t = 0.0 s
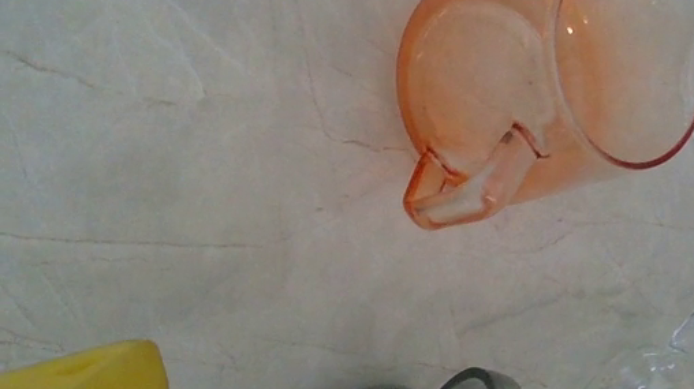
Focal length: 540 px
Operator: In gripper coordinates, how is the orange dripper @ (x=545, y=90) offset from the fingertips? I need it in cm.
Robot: right 3 cm, up 2 cm, forward 9 cm
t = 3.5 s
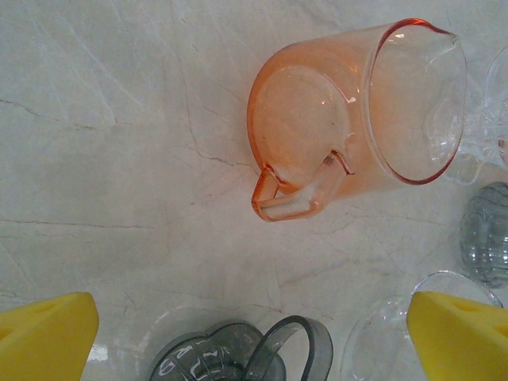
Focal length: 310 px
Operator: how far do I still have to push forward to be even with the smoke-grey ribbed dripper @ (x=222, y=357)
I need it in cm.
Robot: approximately 5 cm
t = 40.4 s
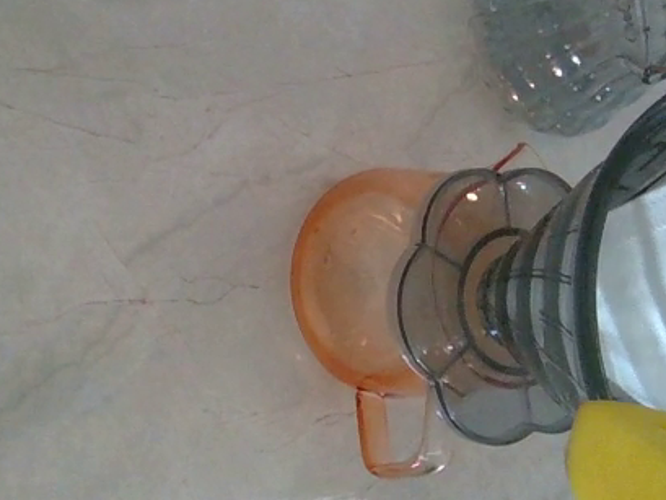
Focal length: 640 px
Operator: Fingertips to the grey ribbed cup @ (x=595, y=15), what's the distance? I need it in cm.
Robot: approximately 27 cm
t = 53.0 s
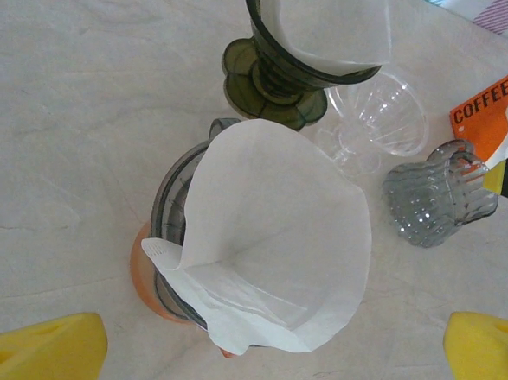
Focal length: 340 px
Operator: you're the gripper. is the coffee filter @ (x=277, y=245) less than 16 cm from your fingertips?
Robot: yes
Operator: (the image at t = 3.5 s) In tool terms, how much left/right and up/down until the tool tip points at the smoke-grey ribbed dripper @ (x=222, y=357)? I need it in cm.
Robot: left 2 cm, down 9 cm
